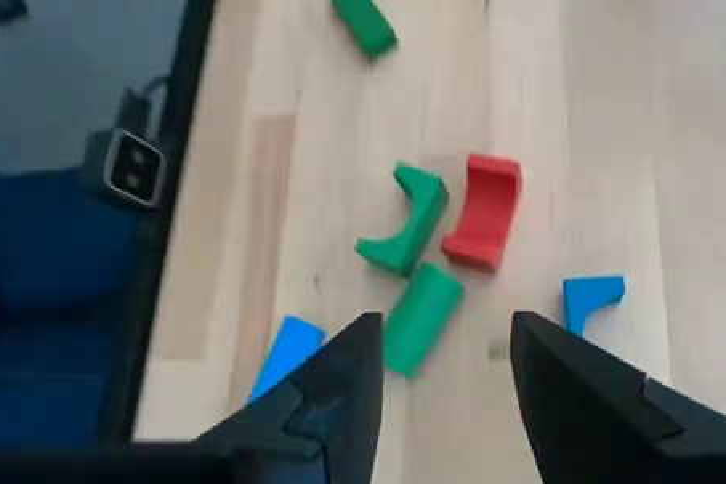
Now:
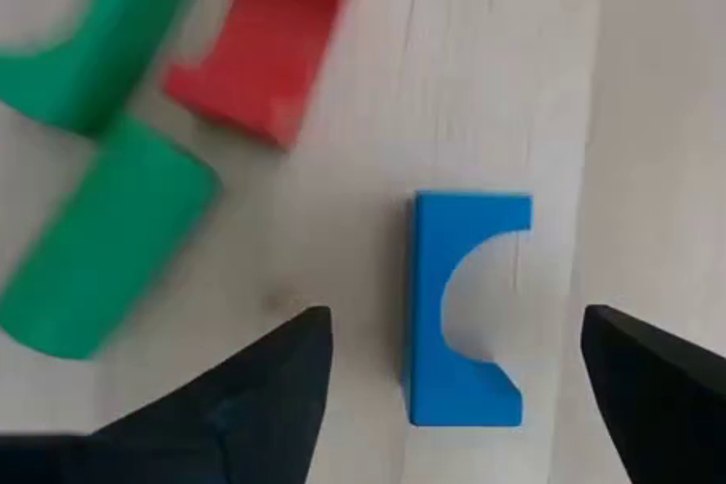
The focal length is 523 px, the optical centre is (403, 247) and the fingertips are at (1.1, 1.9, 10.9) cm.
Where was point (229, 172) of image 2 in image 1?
[468, 285]
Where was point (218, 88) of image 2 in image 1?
[463, 243]
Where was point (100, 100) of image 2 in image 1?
[412, 258]
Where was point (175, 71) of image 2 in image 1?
[445, 238]
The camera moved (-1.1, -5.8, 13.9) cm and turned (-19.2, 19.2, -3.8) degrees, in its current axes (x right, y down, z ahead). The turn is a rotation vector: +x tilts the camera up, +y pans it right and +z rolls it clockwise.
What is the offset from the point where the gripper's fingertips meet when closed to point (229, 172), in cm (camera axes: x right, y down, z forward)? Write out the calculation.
In image 1: (468, 285)
Lens distortion: small
Corrected for the turn = (468, 285) rotated by (19.2, -19.2, 3.8) degrees = (292, 102)
Shift in y = 102 - 172 = -70 px
Pixels from centre = 102 - 247 = -145 px
Depth = (focal length * move down - pixels from centre * move ahead) / shift = (523 * (-5.8) - (-145) * 13.9) / (-70) = (-3033.4 - (-2015.5)) / (-70) = -1017.9 / (-70) = 14.5 cm
Right of the camera = (x - centre x) * depth / focal length = (229 - 403) * 14.5 / 523 = -4.8 cm
Down from the camera = (y - centre y) * depth / focal length = (172 - 247) * 14.5 / 523 = -2.1 cm
Offset = (right, down, depth) - fingertips = (-4.8, -2.1, 14.5) - (1.1, 1.9, 10.9) = (-5.9, -4.0, 3.6) cm
Between the fingers? no
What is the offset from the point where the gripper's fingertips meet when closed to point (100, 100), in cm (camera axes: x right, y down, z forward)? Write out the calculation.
In image 1: (412, 258)
Lens distortion: small
Corrected for the turn = (412, 258) rotated by (19.2, -19.2, 3.8) degrees = (230, 65)
Shift in x = 230 - 100 = 130 px
Pixels from centre = 230 - 403 = -173 px
Depth = (focal length * move right - pixels from centre * move ahead) / shift = (523 * (-1.1) - (-173) * 13.9) / 130 = (-575.3 - (-2404.7)) / 130 = 1829.4 / 130 = 14.1 cm
Right of the camera = (x - centre x) * depth / focal length = (100 - 403) * 14.1 / 523 = -8.2 cm
Down from the camera = (y - centre y) * depth / focal length = (100 - 247) * 14.1 / 523 = -4.0 cm
Offset = (right, down, depth) - fingertips = (-8.2, -4.0, 14.1) - (1.1, 1.9, 10.9) = (-9.3, -5.9, 3.2) cm
Between the fingers? no
